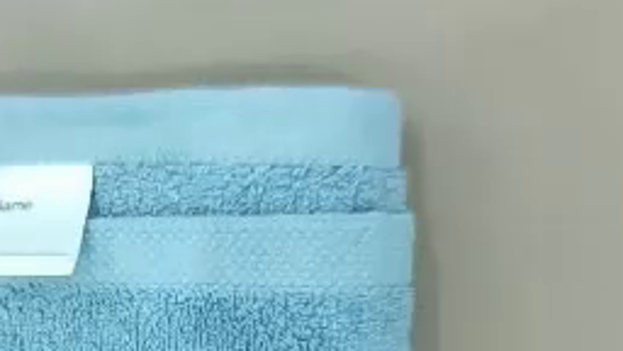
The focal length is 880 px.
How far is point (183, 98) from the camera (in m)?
0.217
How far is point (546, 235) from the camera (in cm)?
21.4
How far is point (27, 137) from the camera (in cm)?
23.1
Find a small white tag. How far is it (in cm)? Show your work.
Pixel: (37, 203)
Opposite edges: (29, 166), (29, 274)
Apparent span = 274 - 166 = 108 px
Real span ≈ 2.9 cm
Depth = focal length · real span / apparent span = 880 · 2.9 / 108 = 23.6 cm
